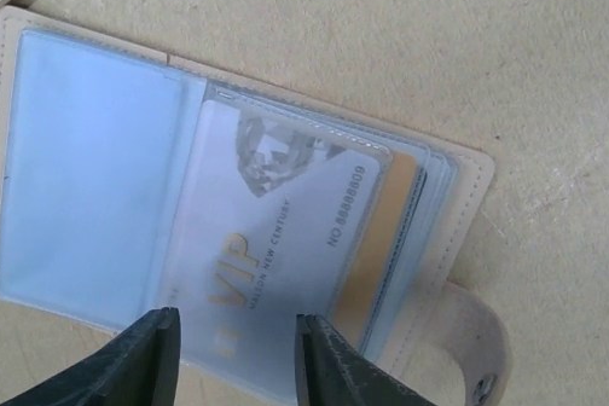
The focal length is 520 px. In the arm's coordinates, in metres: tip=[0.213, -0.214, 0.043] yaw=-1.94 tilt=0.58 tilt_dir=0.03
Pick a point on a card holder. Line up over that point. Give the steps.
Card holder: at (168, 169)
Going straight down, the gripper lands at: (254, 294)
Gap right in the picture: about -0.029 m
Gap up in the picture: about 0.038 m
Picture right, in the arm's axes = (cos(yaw), sin(yaw)) = (cos(-1.94), sin(-1.94)) = (-0.361, -0.933)
Picture up, in the arm's axes = (-sin(yaw), cos(yaw)) = (0.933, -0.361)
Move = gap right * picture right + gap up * picture up = -0.029 * (-0.361, -0.933) + 0.038 * (0.933, -0.361) = (0.046, 0.013) m
Goal = tip + move = (0.213, -0.214) + (0.046, 0.013) = (0.259, -0.201) m
Distance to move = sqrt(0.046^2 + 0.013^2) = 0.048 m
Already lined up (within 0.02 m)? 0.048 >= 0.02, so no
